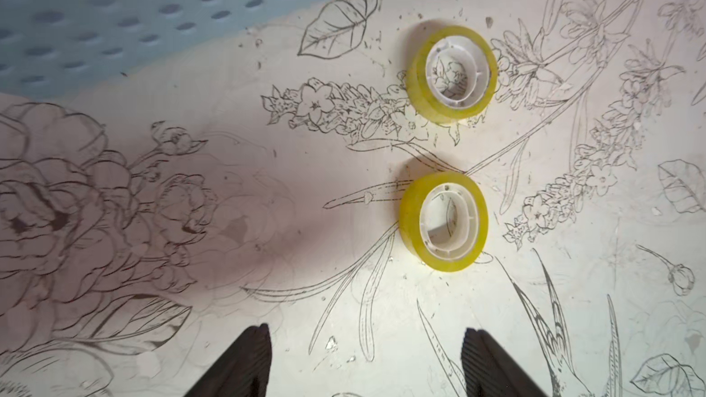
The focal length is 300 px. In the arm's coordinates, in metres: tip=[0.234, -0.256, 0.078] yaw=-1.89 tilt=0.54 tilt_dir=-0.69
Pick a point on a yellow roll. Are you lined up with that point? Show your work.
Yellow roll: at (444, 210)
Going straight down, the gripper lands at: (341, 278)
Offset right in the image ≈ 0.059 m
Offset up in the image ≈ 0.033 m
Image right, in the arm's axes = (cos(yaw), sin(yaw)) = (cos(-1.89), sin(-1.89)) = (-0.314, -0.949)
Image up, in the arm's axes = (-sin(yaw), cos(yaw)) = (0.949, -0.314)
Move = offset right × image right + offset up × image up = 0.059 × (-0.314, -0.949) + 0.033 × (0.949, -0.314) = (0.013, -0.066) m
New position = tip + move = (0.234, -0.256) + (0.013, -0.066) = (0.247, -0.322) m
Length of the move = √(0.013² + (-0.066)²) = 0.067 m
Lined up (within 0.02 m)? 0.067 ≥ 0.02, so no
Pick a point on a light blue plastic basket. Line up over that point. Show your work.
Light blue plastic basket: at (55, 22)
Going straight down, the gripper lands at: (341, 278)
Offset right in the image ≈ -0.096 m
Offset up in the image ≈ 0.096 m
Image right, in the arm's axes = (cos(yaw), sin(yaw)) = (cos(-1.89), sin(-1.89)) = (-0.314, -0.949)
Image up, in the arm's axes = (-sin(yaw), cos(yaw)) = (0.949, -0.314)
Move = offset right × image right + offset up × image up = -0.096 × (-0.314, -0.949) + 0.096 × (0.949, -0.314) = (0.121, 0.061) m
New position = tip + move = (0.234, -0.256) + (0.121, 0.061) = (0.355, -0.195) m
Length of the move = √(0.121² + 0.061²) = 0.136 m
Lined up already (within 0.02 m)? 0.136 ≥ 0.02, so no
